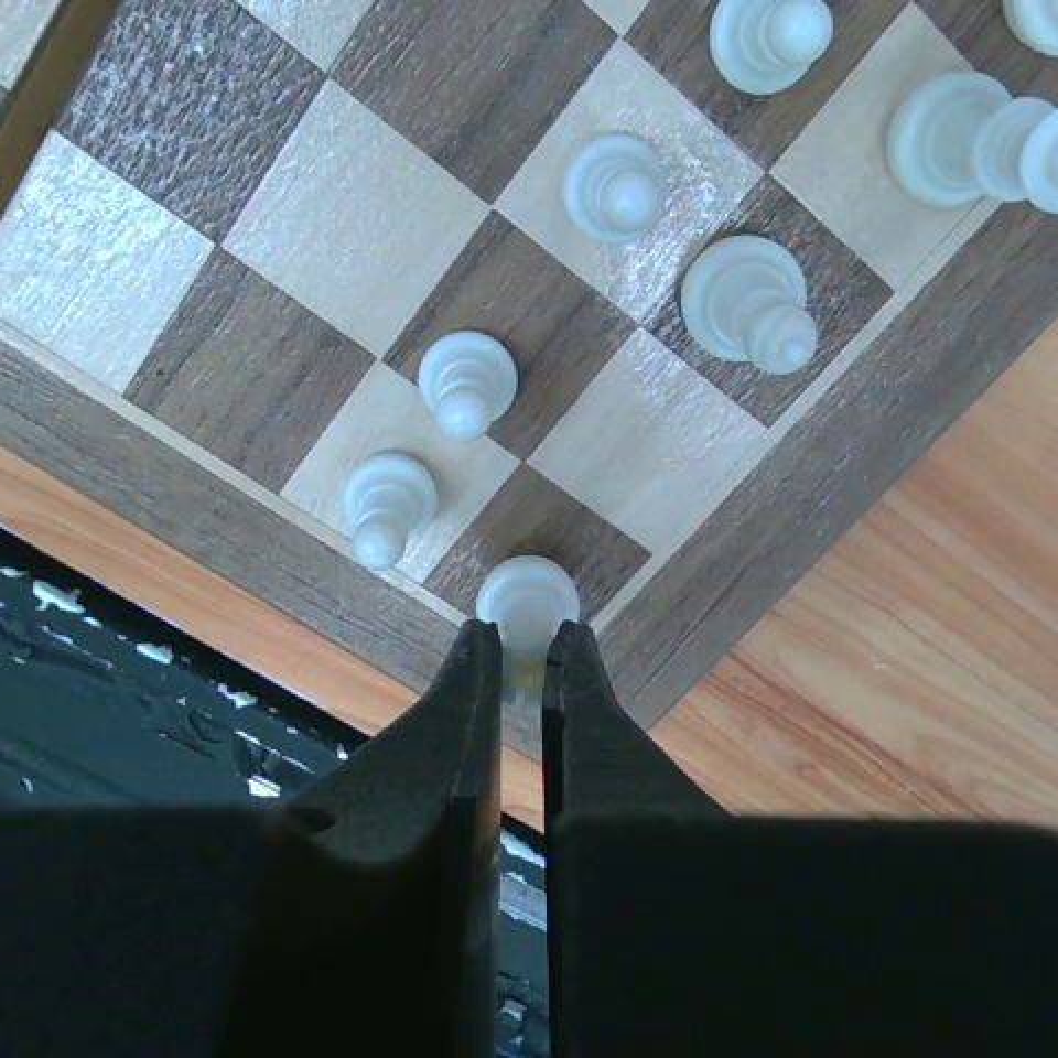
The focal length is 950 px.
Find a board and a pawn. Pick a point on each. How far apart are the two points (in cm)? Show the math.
Board: at (287, 208), depth ≈ 14.4 cm
Pawn: at (748, 287), depth ≈ 14.5 cm
Gap across the image ≈ 7.1 cm
Depth gap = 14.5 − 14.4 = 0.1 cm
Straight-line distance = √(gap across the image² + depth gap²) = √(7.1² + 0.1²) = 7.1 cm
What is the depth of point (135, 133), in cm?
13.8
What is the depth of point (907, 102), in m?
0.14
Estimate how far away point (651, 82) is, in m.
0.14
